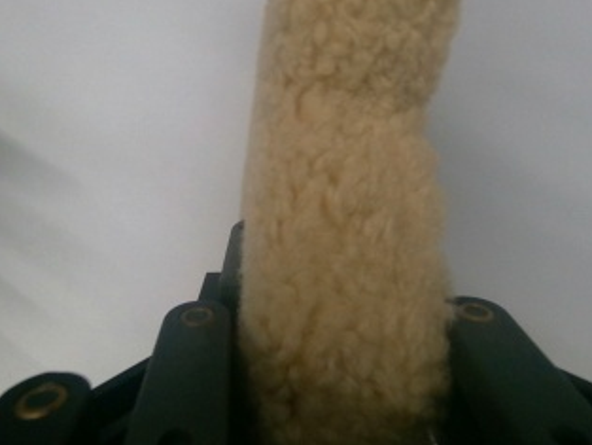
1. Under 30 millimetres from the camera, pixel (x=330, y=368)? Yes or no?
no
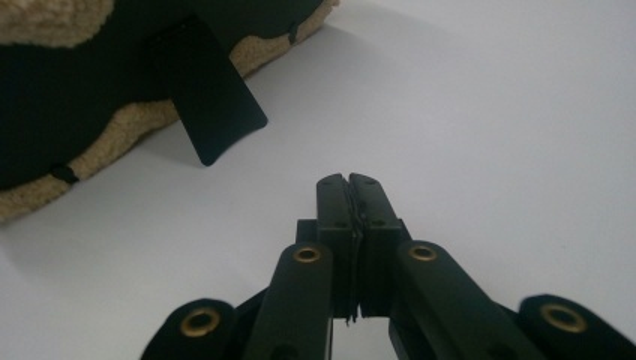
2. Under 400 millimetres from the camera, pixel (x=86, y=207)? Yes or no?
yes
